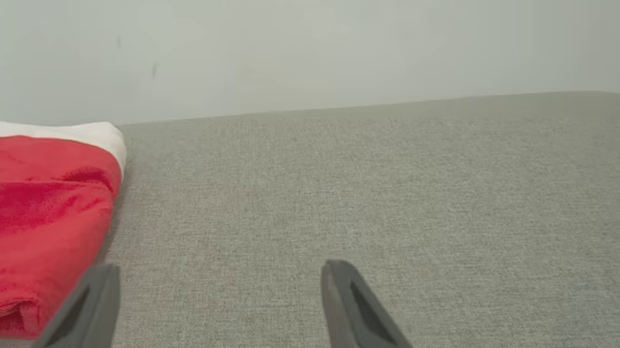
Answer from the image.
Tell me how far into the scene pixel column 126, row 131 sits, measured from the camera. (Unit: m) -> 0.428
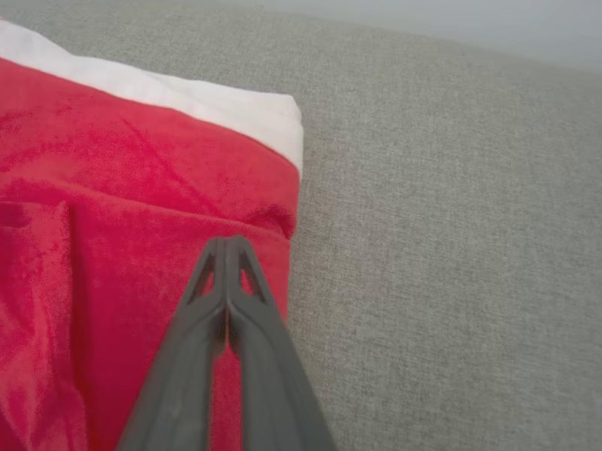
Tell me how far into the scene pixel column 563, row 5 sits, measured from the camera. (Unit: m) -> 0.376
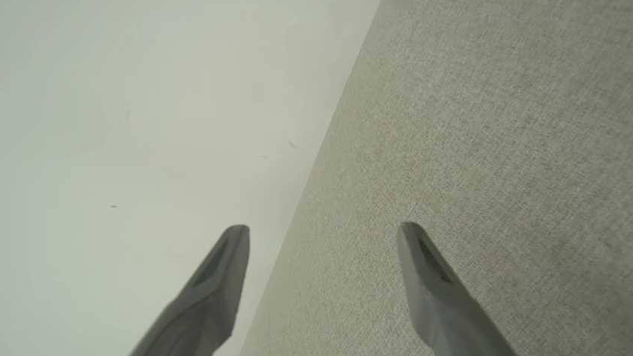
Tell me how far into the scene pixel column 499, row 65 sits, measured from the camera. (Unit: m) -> 0.180
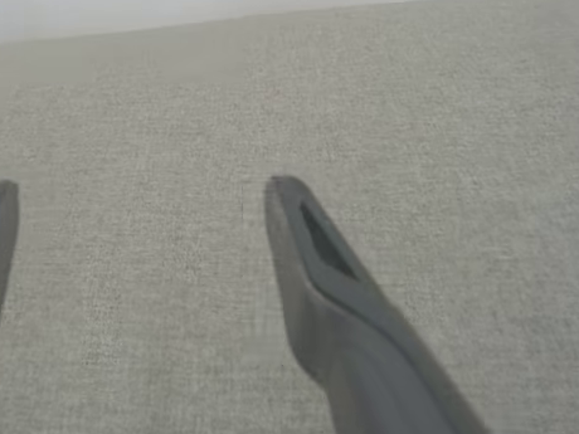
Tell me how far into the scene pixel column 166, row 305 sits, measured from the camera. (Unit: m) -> 0.232
